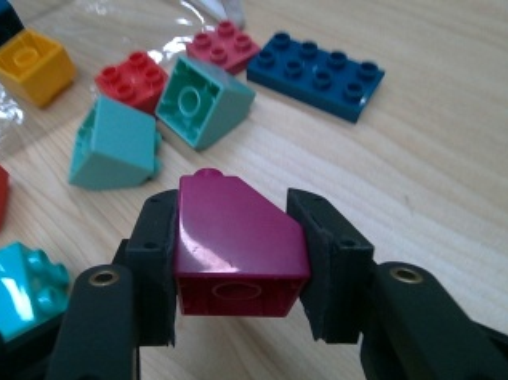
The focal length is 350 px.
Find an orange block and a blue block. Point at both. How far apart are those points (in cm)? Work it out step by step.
Orange block: pixel (32, 68), depth ~ 18.1 cm
Blue block: pixel (332, 82), depth ~ 17.3 cm
Gap across the image ~ 15.4 cm
Depth gap = 18.1 - 17.3 = 0.8 cm
Straight-line distance = sqrt(gap across the image**2 + depth gap**2) = sqrt(15.4**2 + 0.8**2) = 15.4 cm
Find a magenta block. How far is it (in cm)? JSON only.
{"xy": [239, 263], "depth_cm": 8.2}
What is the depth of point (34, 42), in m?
0.197
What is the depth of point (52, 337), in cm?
6.3
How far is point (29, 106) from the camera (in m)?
0.200
